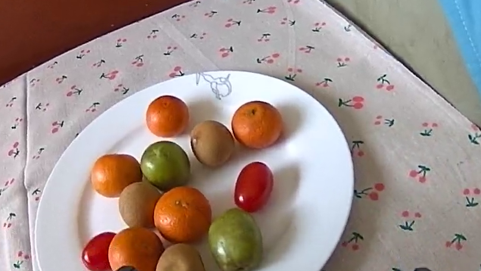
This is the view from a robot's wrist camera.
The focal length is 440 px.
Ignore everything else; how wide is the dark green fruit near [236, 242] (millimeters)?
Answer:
about 27 millimeters
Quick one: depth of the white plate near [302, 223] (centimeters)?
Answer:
about 23.8 centimeters
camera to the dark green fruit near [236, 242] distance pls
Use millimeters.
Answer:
about 216 millimeters
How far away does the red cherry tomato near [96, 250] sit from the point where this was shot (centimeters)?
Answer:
about 23.3 centimeters
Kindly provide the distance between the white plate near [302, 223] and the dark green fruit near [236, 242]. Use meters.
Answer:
about 0.041 meters
